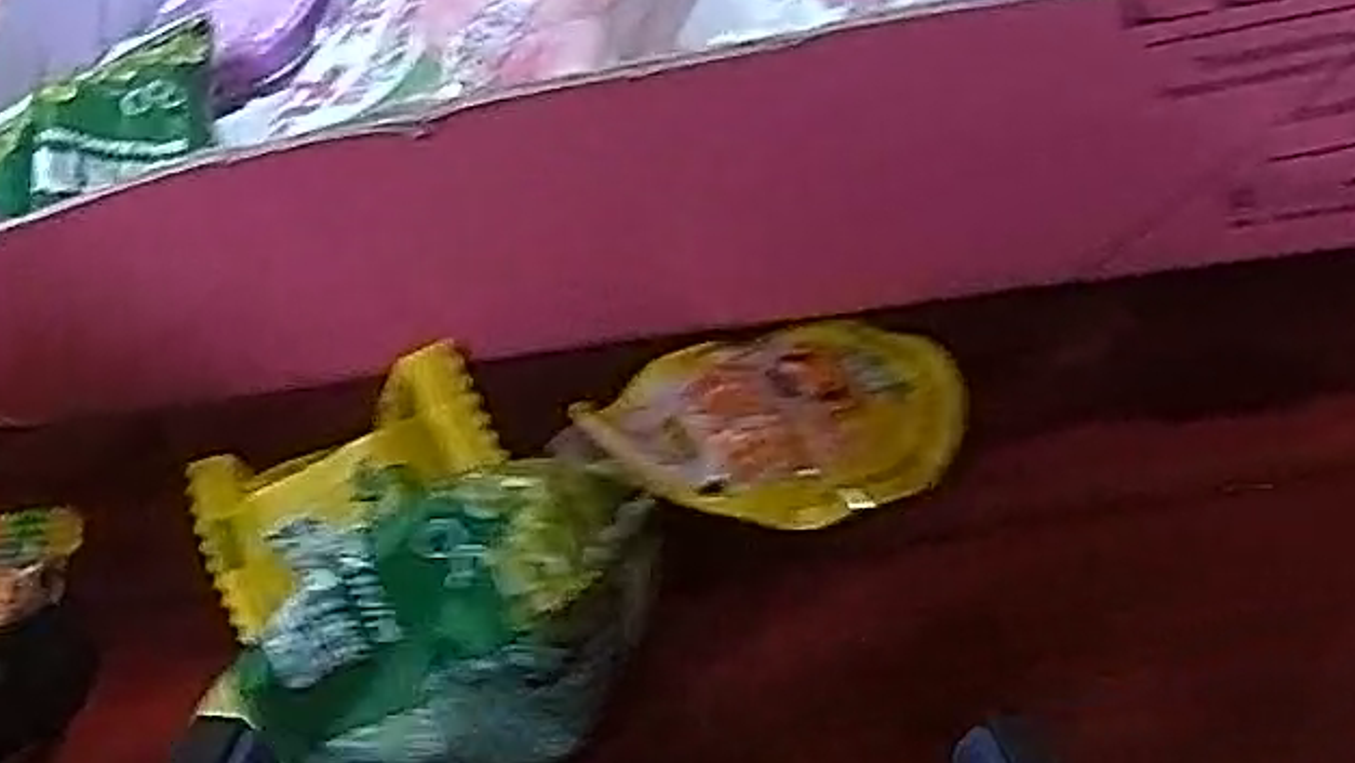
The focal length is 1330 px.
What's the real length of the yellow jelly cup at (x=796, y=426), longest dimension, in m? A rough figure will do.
0.05
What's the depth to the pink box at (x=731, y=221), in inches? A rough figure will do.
6
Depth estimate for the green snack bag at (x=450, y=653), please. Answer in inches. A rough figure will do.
6
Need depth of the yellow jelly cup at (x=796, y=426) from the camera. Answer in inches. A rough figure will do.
6
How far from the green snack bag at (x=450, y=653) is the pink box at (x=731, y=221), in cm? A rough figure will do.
6
